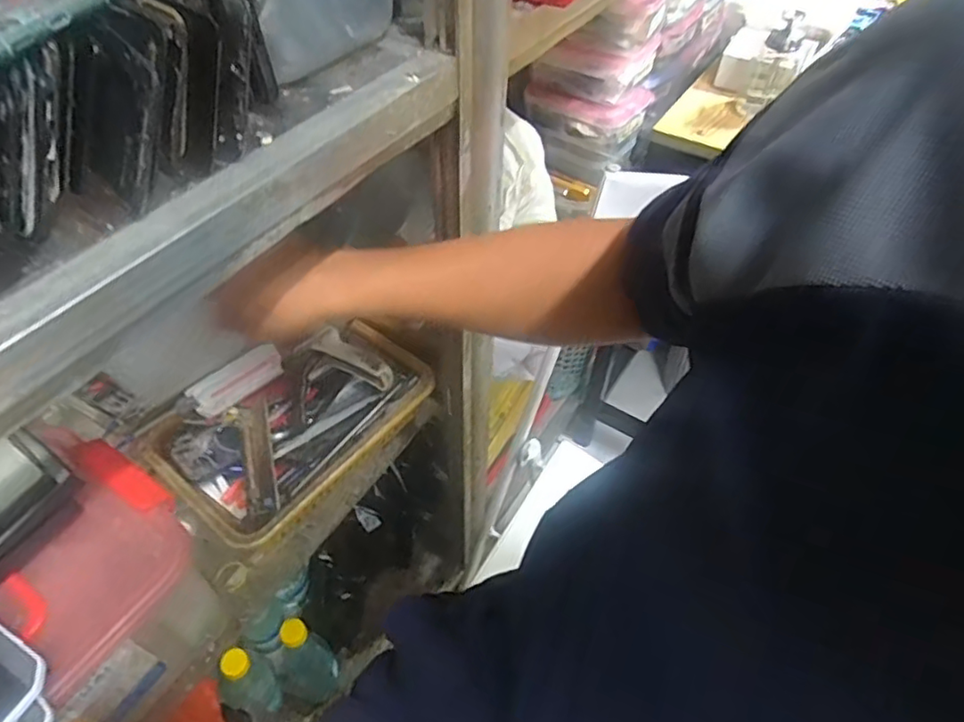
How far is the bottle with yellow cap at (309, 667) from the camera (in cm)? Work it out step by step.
Edge pixels: (301, 618), (301, 702)
Real size ≈ 11.6 cm
Size in pixels = 702 - 618 = 84 px
Focal length ≈ 610 px
Depth = focal length * real size / size in pixels = 610 * 11.6 / 84 = 84.2 cm
